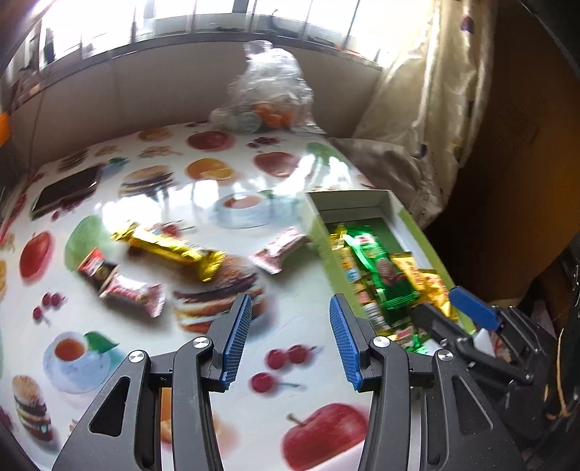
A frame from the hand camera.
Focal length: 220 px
The distance from the camera to the worktop at (x=224, y=181) comes out to 31.0 cm.
Of the two, point (x=380, y=104) and point (x=160, y=250), the one nearest the camera is point (x=160, y=250).
The camera is separated from point (x=392, y=292) by 20.7 cm.
As far as I can tell, point (x=326, y=222) is 28.9 cm from the camera.
Comparing point (x=365, y=127) and point (x=284, y=320), the more distant object is point (x=365, y=127).
